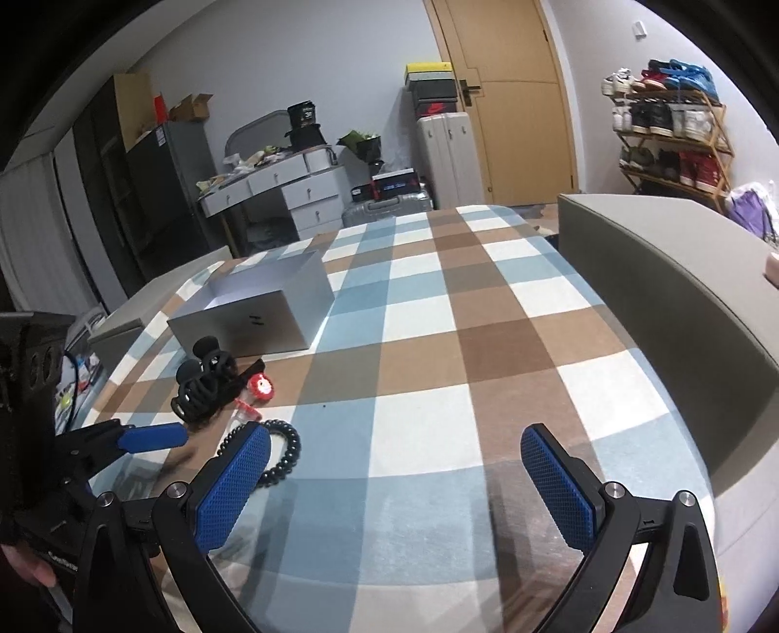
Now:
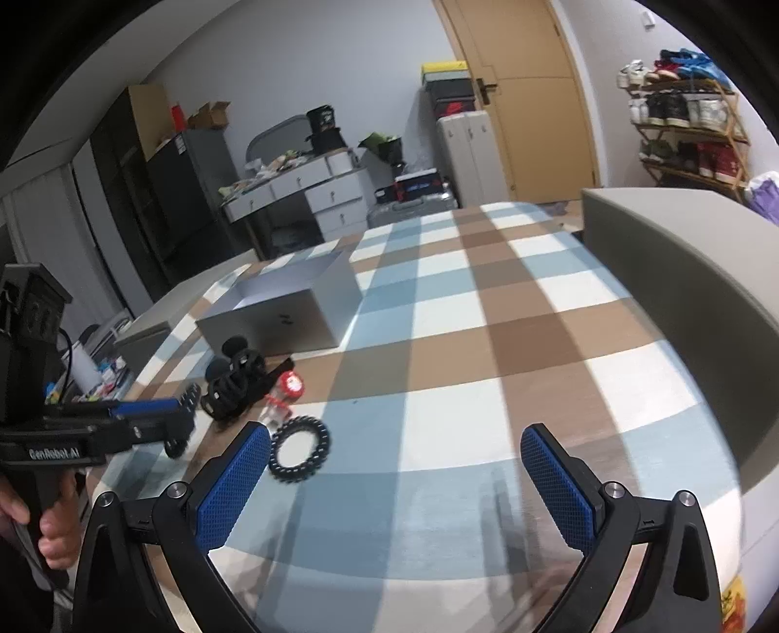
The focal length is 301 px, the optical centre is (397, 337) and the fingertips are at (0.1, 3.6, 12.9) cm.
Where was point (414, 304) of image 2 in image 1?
[386, 306]
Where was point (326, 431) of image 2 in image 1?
[296, 436]
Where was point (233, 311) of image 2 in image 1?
[205, 311]
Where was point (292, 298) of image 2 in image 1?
[263, 299]
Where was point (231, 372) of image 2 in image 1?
[201, 374]
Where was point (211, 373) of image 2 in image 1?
[181, 374]
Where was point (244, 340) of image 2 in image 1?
[215, 340]
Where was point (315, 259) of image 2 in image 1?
[287, 259]
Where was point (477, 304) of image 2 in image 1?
[449, 307]
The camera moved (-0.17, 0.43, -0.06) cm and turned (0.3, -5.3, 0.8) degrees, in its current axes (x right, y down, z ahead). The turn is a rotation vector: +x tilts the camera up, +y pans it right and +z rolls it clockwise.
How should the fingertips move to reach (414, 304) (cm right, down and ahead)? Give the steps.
Same point in image 1: (386, 306)
Lens distortion: small
With the camera's turn undone = (386, 306) rotated by (-0.3, 5.3, -0.8) degrees = (413, 308)
Disparity in y = 308 - 304 = 4 px, too small to triangulate
Estimated depth ~ 30.9 cm
Right of the camera = (x - centre x) * depth / focal length = (414 - 397) * 30.9 / 301 = 1.7 cm
Down from the camera = (y - centre y) * depth / focal length = (304 - 337) * 30.9 / 301 = -3.4 cm
From the fingertips = (right, down, depth) - fingertips = (1.7, -3.4, 30.9) - (0.1, 3.6, 12.9) = (1.6, -7.0, 18.0) cm
Is that point where the fingertips would close? no
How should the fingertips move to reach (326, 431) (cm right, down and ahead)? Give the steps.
Same point in image 1: (296, 436)
Lens distortion: small
With the camera's turn undone = (296, 436) rotated by (-0.3, 5.3, -0.8) degrees = (327, 436)
Disparity in y = 436 - 431 = 5 px, too small to triangulate
Estimated depth ~ 18.9 cm
Right of the camera ~ -4.7 cm
Down from the camera ~ 6.2 cm
From the fingertips = (right, down, depth) - fingertips = (-4.7, 6.2, 18.9) - (0.1, 3.6, 12.9) = (-4.8, 2.6, 6.0) cm
Is that point where the fingertips would close? no
